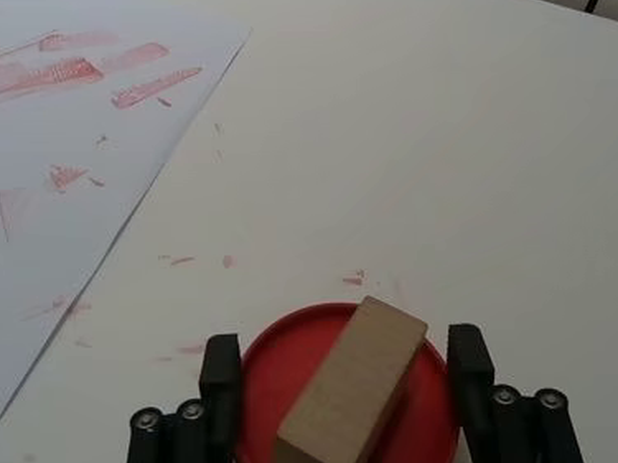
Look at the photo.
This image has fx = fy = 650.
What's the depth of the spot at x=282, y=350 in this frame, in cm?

18cm

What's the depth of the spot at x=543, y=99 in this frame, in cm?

30cm

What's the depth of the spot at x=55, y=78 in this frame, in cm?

28cm

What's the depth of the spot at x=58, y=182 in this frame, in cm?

24cm

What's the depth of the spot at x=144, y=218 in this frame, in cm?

24cm

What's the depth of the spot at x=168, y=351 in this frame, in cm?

21cm

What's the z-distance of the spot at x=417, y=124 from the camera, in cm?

28cm

